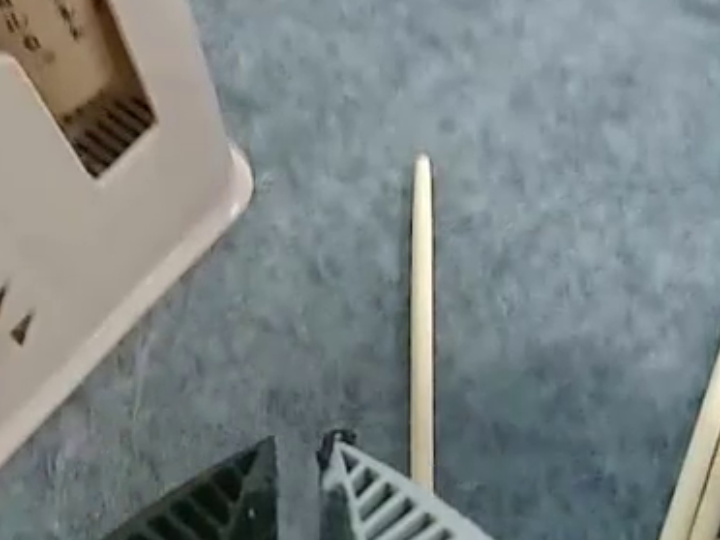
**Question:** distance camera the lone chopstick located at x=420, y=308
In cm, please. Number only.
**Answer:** 23.9

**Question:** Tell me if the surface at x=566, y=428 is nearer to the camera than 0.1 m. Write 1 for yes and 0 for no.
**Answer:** 0

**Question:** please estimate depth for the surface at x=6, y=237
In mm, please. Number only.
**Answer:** 188

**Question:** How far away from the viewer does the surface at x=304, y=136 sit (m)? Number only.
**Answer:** 0.274

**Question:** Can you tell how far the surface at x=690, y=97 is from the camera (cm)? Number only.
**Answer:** 27.1

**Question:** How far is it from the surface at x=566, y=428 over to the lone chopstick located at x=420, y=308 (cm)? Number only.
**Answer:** 4.9

